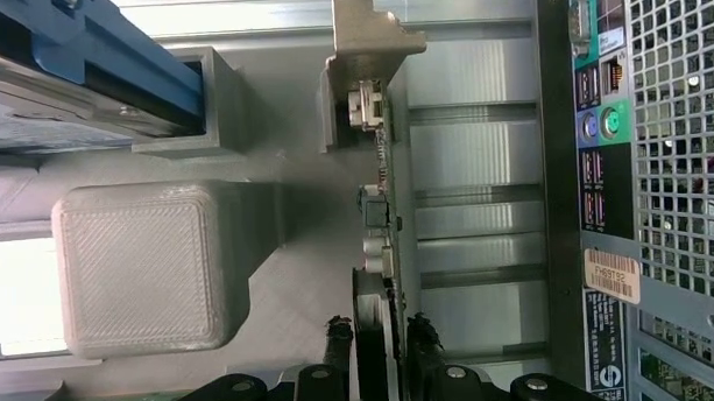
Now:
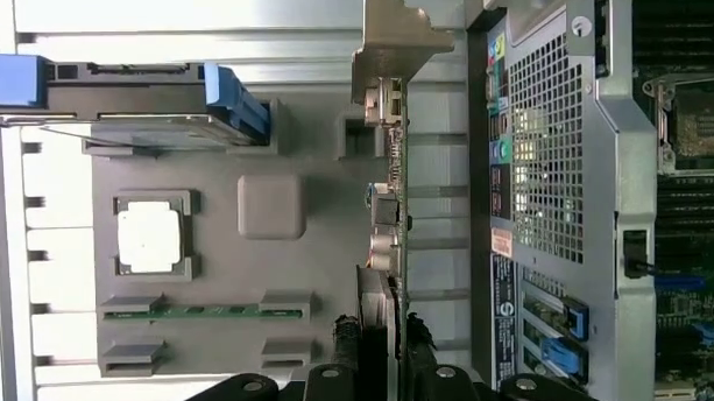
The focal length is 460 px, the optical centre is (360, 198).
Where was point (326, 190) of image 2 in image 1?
[314, 203]
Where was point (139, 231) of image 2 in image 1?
[10, 289]
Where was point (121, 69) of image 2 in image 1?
out of view
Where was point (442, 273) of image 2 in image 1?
[500, 319]
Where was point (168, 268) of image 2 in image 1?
[62, 346]
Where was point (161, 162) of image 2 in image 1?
[44, 175]
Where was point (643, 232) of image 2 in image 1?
out of view
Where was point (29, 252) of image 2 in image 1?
out of view
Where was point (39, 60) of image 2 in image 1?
out of view
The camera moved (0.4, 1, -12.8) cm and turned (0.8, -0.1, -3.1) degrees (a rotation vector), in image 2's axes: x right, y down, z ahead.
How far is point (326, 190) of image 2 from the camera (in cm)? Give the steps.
Same point in image 1: (314, 203)
Lens distortion: small
Without the rotation = (314, 203) rotated by (-0.8, 0.1, 3.1) degrees = (314, 207)
Disparity in y = 207 − 190 = 17 px
Pixels from centre = 207 − 198 = 9 px
Depth = (focal length × move down − pixels from centre × move ahead) ÷ disparity = (460 × 1 − 9 × (-12.8)) ÷ 17 = (460 − (-115.2)) ÷ 17 = 575.2 ÷ 17 = 33.8 cm
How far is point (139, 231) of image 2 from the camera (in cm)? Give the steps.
Same point in image 1: (10, 289)
Lens distortion: small
Without the rotation = (10, 289) rotated by (-0.8, 0.1, 3.1) degrees = (6, 276)
Disparity in x = 6 − 139 = -133 px
Pixels from centre = 6 − 360 = -354 px
Depth = (focal length × move right − pixels from centre × move ahead) ÷ disparity = (460 × 0.4 − (-354) × (-12.8)) ÷ (-133) = (184 − 4531.2) ÷ (-133) = -4347.2 ÷ (-133) = 32.7 cm
